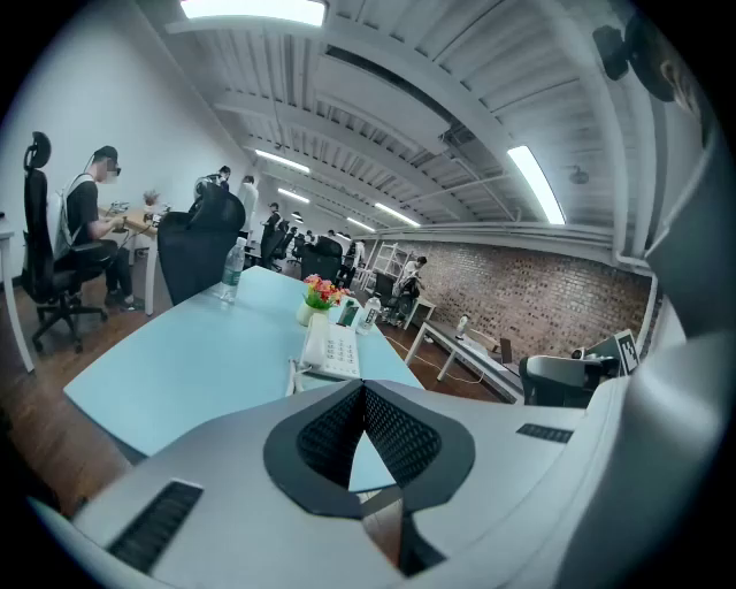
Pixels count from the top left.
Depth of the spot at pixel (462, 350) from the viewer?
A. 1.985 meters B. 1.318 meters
B.
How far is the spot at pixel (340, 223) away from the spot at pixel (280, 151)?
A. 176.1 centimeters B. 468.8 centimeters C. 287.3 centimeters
C.
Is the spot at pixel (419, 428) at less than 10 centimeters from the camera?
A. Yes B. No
A.
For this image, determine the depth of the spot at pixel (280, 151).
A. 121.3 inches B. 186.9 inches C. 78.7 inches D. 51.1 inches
A.
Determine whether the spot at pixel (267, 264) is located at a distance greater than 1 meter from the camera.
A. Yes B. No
A.
